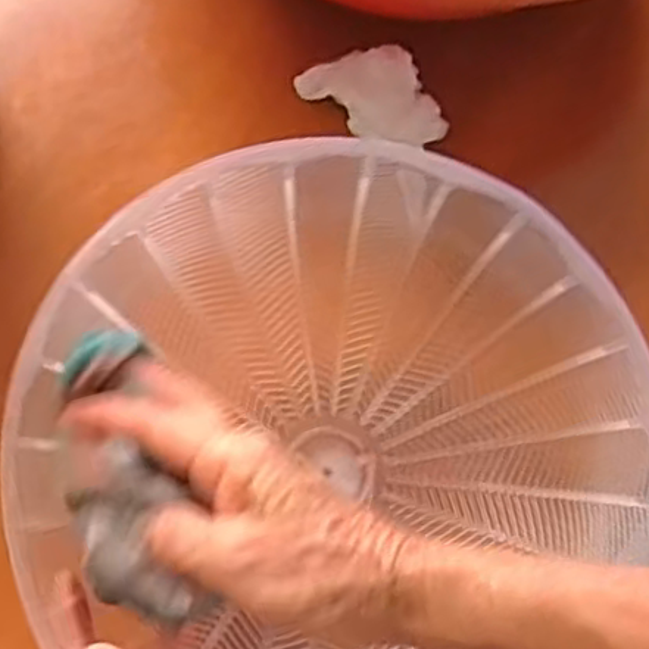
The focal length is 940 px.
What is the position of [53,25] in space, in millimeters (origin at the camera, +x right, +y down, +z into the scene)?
(-147, -161, 525)

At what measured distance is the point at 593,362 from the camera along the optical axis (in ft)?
1.289

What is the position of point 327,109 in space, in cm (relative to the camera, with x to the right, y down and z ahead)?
(0.2, -11.3, 50.8)

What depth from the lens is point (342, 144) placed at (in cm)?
37.5

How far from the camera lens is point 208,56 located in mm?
520

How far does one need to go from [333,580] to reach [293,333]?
0.168 metres

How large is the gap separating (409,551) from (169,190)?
0.166m

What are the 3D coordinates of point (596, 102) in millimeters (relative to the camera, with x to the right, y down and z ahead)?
(157, -126, 547)

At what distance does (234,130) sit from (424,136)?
101 mm

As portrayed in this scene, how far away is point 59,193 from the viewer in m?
0.503

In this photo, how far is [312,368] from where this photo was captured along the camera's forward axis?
0.461m

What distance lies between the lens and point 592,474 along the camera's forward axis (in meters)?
0.408

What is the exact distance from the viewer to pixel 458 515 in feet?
1.472

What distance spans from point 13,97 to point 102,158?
0.059 m

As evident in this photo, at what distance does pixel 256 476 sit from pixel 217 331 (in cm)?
12.9

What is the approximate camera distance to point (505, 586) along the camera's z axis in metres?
0.306

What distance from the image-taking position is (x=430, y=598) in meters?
0.310

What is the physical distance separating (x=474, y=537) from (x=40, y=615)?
0.683ft
